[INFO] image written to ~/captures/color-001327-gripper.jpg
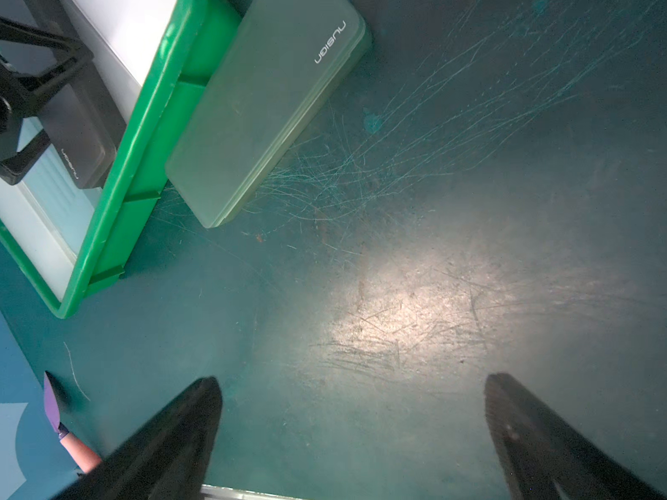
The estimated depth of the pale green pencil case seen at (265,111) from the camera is 201 millimeters.
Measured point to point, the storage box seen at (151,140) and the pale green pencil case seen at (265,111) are 100 millimeters apart.
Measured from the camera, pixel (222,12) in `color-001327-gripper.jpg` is 185 millimeters away.
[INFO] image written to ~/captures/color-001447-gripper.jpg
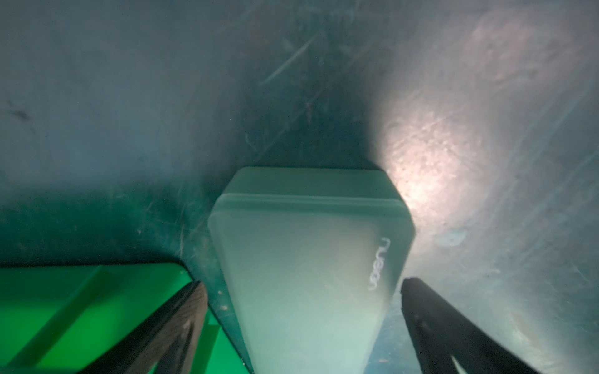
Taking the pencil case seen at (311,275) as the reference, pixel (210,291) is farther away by 60 millimeters.
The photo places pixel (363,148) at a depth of 84 millimeters.
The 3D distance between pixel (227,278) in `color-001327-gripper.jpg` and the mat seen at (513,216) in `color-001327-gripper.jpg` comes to 257 millimeters.
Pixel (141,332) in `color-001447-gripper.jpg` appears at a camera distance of 66 millimeters.
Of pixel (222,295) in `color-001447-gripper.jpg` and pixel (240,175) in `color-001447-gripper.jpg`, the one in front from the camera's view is pixel (240,175) in `color-001447-gripper.jpg`.
